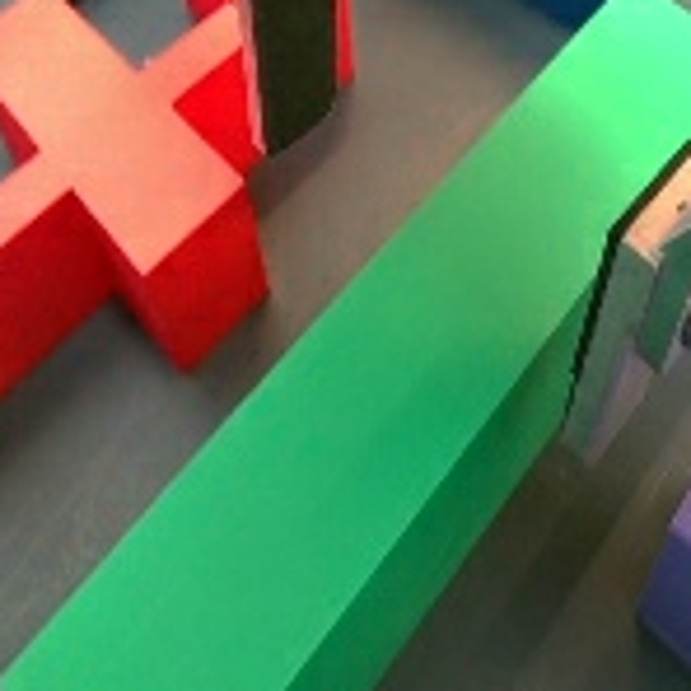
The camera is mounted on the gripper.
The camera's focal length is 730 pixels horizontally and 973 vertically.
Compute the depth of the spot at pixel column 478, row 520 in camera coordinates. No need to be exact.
about 6 in
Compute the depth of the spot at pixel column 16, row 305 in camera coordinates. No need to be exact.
about 7 in
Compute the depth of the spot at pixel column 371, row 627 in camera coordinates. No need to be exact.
about 5 in
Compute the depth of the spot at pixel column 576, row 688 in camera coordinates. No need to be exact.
about 6 in
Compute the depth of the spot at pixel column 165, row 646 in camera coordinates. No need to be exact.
about 5 in
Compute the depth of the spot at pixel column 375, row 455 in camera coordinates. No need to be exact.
about 5 in
